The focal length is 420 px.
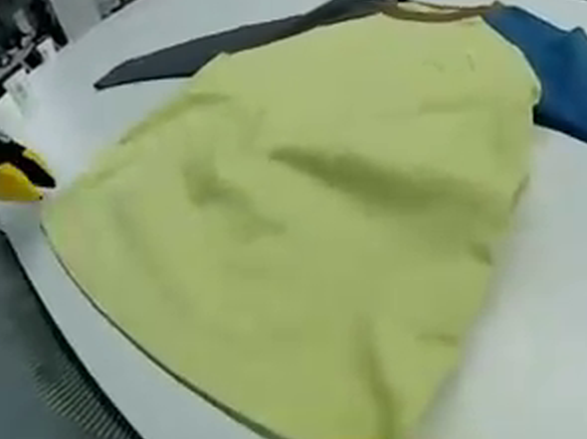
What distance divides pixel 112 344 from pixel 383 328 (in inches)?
5.62

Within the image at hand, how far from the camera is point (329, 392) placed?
0.441 feet

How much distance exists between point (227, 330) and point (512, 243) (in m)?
0.128

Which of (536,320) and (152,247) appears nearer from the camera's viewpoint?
(536,320)

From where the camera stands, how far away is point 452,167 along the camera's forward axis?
0.180 m

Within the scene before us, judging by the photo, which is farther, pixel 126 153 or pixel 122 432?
pixel 126 153

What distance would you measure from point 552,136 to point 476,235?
0.103m

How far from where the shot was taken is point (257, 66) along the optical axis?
1.246 feet

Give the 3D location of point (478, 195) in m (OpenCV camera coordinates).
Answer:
(0.077, -0.011, 0.163)

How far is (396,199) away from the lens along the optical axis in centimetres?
18.2

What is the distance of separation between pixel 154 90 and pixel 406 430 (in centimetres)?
45.3

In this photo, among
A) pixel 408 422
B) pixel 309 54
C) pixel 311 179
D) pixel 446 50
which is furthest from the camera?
pixel 309 54

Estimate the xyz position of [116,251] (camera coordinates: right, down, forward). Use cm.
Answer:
(-11.5, 1.8, 25.2)

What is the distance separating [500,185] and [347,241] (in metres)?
0.072

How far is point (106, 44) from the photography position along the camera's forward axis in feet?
2.907

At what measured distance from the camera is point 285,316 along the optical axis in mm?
163

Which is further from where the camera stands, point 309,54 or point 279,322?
point 309,54

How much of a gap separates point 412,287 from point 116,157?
0.985 feet

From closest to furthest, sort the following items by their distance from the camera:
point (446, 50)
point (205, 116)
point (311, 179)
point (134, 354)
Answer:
point (134, 354)
point (311, 179)
point (446, 50)
point (205, 116)

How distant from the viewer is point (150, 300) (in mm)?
210

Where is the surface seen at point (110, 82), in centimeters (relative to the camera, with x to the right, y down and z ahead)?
(-28.5, -20.6, 57.2)

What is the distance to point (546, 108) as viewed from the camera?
21.3 centimetres

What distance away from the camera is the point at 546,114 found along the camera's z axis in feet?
0.692
